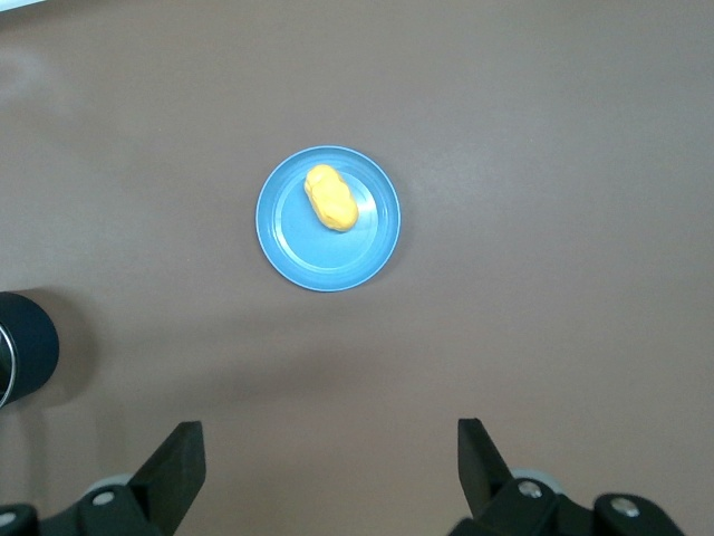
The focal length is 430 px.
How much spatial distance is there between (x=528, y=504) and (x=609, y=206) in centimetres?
60.4

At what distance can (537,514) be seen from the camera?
9.5 centimetres

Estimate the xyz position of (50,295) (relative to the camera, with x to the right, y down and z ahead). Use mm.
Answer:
(-454, 38, 629)

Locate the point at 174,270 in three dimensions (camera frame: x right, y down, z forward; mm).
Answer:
(-267, 1, 621)

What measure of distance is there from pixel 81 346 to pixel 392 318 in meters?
0.460

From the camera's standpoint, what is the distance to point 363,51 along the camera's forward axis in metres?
0.591

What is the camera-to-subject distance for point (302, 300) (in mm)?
620

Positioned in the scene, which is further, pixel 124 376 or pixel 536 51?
pixel 124 376

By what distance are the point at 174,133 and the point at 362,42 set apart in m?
0.291

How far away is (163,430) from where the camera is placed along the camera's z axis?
0.639 m

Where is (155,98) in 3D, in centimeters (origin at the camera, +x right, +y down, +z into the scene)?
(-28.7, -24.1, 60.3)

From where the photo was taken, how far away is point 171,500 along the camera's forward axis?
0.123 m

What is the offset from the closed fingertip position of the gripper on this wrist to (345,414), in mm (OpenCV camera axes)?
(-10, 152, 467)

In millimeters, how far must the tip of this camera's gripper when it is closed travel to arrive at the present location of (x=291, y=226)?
466

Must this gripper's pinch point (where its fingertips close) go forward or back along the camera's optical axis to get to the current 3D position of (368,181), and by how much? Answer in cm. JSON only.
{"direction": "forward", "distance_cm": 43.3}

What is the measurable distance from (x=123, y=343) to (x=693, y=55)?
2.934 ft

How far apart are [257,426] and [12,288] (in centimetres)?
41.2

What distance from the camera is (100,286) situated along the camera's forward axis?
62.6cm

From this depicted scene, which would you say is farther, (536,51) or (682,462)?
(682,462)

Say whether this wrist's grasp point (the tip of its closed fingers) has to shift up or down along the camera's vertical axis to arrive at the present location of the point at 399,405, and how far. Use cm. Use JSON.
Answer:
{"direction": "down", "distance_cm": 13.8}

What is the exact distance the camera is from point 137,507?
0.101 m

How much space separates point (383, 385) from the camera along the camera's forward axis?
0.626 m

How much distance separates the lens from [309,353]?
2.051ft

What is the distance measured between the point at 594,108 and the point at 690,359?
38.0 centimetres
